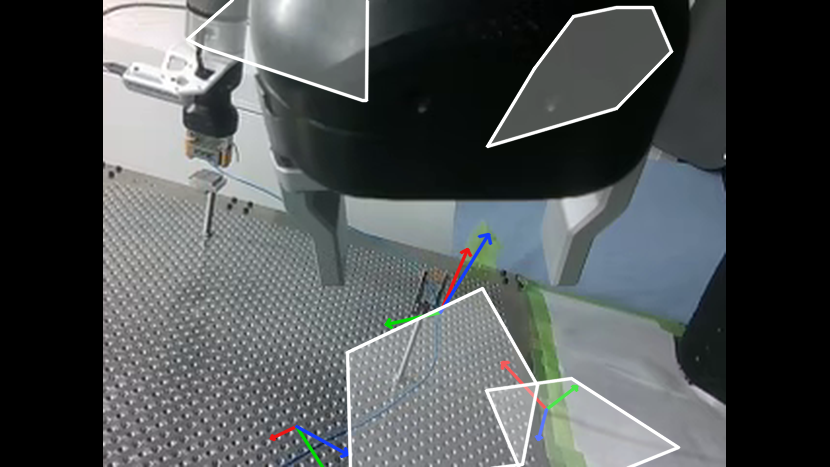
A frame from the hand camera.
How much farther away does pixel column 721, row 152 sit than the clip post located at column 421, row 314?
Approximately 2.4 ft
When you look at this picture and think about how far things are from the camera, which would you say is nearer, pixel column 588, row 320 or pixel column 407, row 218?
Pixel column 588, row 320
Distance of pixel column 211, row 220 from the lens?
Approximately 3.1 ft
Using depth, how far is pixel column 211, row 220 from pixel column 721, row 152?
Approximately 3.9 ft
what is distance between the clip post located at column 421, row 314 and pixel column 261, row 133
Approximately 3.1 ft
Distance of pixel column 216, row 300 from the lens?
Approximately 2.7 ft
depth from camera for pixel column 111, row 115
Approximately 4.9 ft
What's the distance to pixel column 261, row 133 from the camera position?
Approximately 4.9 ft
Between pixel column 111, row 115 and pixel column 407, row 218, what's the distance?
Approximately 2.6 ft
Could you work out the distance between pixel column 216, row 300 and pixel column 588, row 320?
Approximately 2.1 ft
